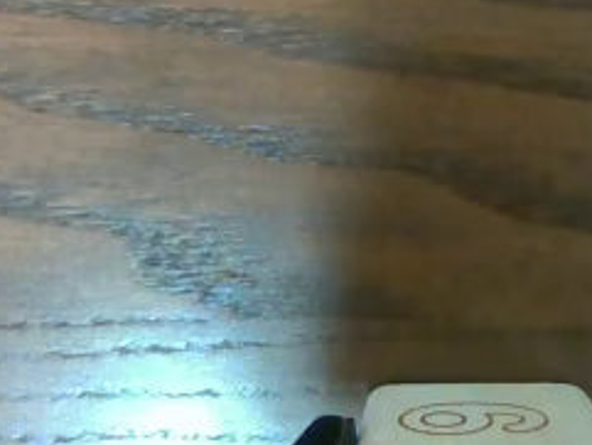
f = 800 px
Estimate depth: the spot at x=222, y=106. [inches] 4.3 in
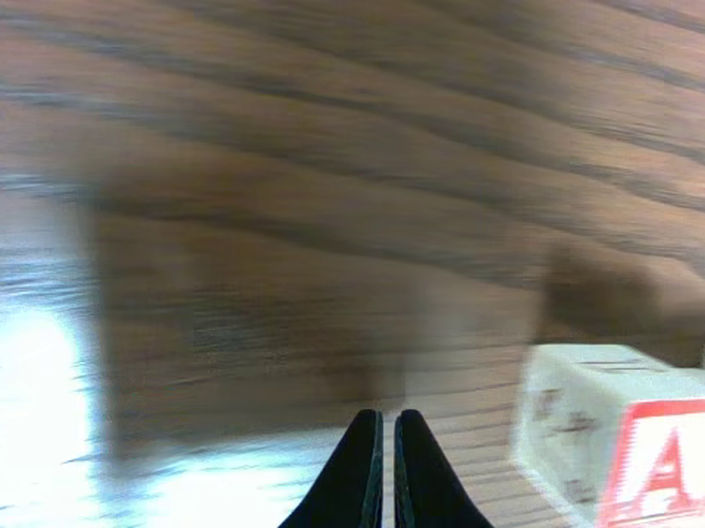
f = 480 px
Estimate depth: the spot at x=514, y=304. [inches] 4.2 in
